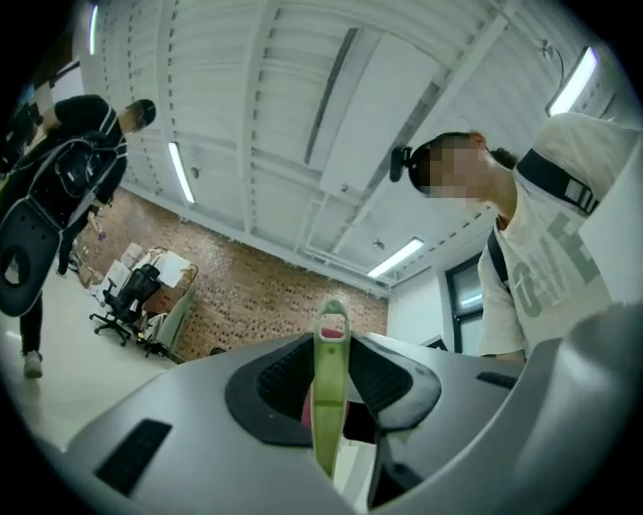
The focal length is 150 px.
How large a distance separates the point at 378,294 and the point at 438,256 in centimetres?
154.3

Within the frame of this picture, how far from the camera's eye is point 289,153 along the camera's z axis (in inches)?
67.26

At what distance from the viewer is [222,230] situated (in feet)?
9.26

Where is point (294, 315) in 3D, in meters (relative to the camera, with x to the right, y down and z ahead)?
(-0.576, 1.018, 2.584)

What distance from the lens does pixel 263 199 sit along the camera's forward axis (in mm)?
2452

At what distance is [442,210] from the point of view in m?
1.83

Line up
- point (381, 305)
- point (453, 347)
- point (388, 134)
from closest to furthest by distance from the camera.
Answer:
point (388, 134) < point (453, 347) < point (381, 305)

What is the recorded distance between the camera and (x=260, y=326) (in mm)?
2296

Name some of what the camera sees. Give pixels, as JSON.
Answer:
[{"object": "green handle", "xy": [329, 386]}]

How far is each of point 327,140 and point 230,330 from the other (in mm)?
2919

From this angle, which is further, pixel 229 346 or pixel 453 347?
pixel 229 346

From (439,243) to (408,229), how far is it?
0.69 m

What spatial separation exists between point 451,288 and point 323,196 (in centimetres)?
267.5

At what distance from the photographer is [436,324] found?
6.380 feet

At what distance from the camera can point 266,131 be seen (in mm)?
1502

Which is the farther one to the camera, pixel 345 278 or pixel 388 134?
pixel 345 278

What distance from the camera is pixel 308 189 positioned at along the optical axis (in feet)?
6.94

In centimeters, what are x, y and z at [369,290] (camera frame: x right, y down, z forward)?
(94.2, 71.7, 330.8)
